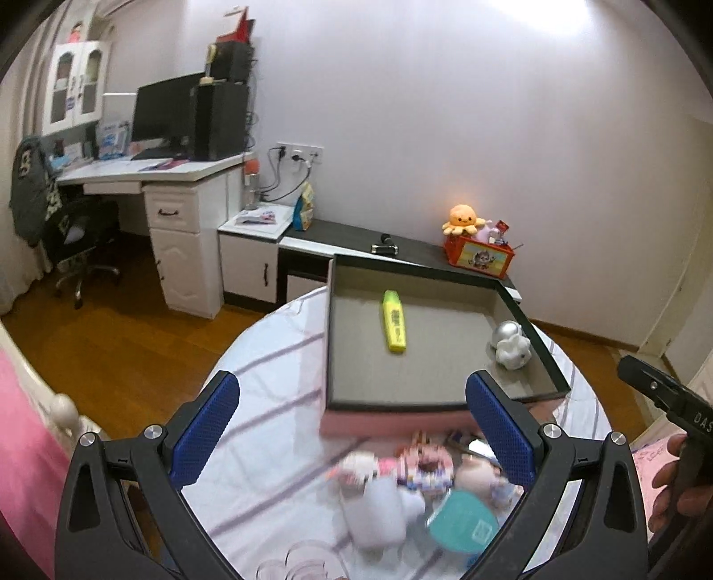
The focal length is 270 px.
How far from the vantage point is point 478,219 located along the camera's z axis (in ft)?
3.889

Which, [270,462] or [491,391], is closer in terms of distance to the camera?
[491,391]

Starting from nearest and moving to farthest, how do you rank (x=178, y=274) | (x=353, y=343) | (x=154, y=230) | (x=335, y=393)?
1. (x=335, y=393)
2. (x=353, y=343)
3. (x=154, y=230)
4. (x=178, y=274)

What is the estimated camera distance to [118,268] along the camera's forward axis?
1362mm

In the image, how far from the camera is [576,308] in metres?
1.530

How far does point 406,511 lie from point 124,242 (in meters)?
2.393

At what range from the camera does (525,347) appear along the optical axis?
295 mm

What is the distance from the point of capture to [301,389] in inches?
10.06

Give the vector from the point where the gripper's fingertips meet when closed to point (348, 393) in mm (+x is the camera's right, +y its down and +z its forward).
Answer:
(-1, 64, 128)

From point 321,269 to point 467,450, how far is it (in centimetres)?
103.8

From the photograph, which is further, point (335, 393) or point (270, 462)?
point (335, 393)

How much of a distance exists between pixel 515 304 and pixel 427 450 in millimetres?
269

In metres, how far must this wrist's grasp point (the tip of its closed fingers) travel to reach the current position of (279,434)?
0.133

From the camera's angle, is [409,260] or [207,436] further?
[409,260]

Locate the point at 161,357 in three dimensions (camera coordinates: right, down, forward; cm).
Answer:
(-83.0, 28.0, 97.9)

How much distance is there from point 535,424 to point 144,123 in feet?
5.964

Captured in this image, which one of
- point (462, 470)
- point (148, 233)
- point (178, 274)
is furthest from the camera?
point (148, 233)

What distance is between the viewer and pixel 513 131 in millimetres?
1027

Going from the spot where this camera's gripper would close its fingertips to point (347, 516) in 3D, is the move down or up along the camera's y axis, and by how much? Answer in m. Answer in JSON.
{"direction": "down", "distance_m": 0.130}

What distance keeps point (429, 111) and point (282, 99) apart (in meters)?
0.716

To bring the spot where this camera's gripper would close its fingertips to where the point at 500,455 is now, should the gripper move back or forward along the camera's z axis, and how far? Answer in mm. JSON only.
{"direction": "back", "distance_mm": 61}

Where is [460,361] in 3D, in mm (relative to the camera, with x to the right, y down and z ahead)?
(138, 86, 318)

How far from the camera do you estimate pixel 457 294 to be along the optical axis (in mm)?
415

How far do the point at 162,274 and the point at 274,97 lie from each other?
3.354 ft

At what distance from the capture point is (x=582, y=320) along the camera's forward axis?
157.6 centimetres

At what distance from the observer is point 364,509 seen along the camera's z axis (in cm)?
14.5

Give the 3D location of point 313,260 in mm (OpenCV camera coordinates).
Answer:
(-158, -142, 1169)
